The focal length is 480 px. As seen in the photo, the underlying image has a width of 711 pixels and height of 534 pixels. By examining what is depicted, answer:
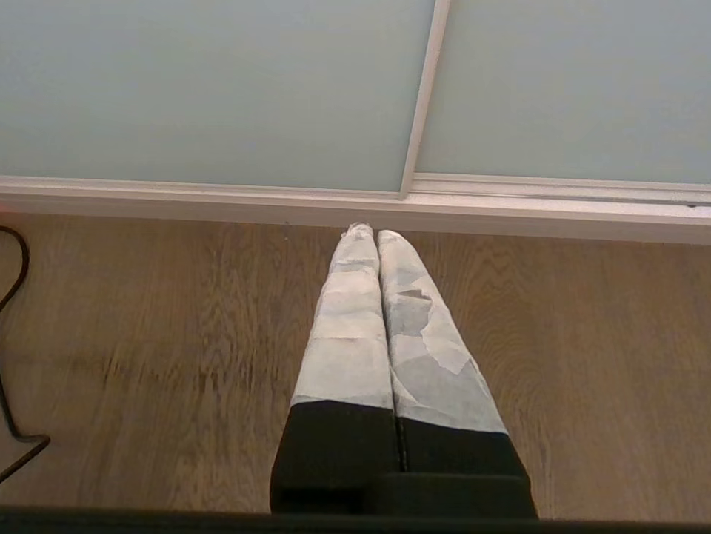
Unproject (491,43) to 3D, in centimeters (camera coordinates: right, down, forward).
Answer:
(14.0, -23.1, 50.1)

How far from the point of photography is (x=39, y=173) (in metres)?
0.74

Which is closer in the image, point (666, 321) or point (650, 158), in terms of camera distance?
point (650, 158)

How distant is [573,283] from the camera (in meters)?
0.79

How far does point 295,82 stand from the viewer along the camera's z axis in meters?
0.56

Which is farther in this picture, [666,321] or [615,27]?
[666,321]

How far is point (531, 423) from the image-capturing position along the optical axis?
27.21 inches

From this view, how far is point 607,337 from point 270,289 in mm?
529

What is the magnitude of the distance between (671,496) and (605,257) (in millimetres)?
359

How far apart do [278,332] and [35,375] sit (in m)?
0.36

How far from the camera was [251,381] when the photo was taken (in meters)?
0.69

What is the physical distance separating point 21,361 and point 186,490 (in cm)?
32.2

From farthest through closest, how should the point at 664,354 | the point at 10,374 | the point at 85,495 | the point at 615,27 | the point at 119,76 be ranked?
the point at 664,354 → the point at 10,374 → the point at 85,495 → the point at 119,76 → the point at 615,27

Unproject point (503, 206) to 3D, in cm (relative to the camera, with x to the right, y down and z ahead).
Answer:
(22.5, -9.3, 74.6)

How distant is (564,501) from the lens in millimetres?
648

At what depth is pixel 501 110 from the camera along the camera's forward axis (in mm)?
584

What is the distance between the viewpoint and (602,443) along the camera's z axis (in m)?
0.68

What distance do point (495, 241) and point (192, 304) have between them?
1.662 feet

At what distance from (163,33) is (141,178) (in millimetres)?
293

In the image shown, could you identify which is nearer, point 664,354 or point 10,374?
point 10,374

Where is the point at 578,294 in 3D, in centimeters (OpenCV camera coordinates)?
(35.4, 4.4, 78.1)

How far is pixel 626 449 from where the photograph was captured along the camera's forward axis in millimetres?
683

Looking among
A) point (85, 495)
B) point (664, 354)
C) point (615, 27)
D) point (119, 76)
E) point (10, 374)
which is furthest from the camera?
point (664, 354)
